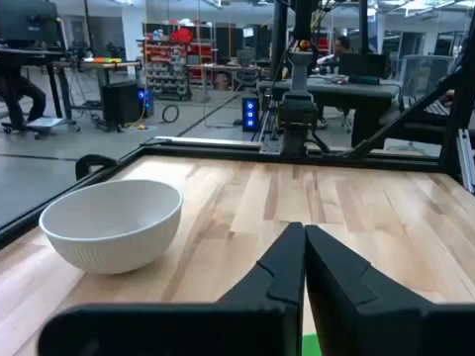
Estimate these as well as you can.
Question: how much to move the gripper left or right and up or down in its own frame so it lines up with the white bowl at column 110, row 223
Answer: left 0.225 meters / down 0.137 meters

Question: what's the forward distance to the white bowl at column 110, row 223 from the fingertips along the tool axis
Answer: about 0.274 meters

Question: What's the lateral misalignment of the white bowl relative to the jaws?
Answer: left 0.225 meters

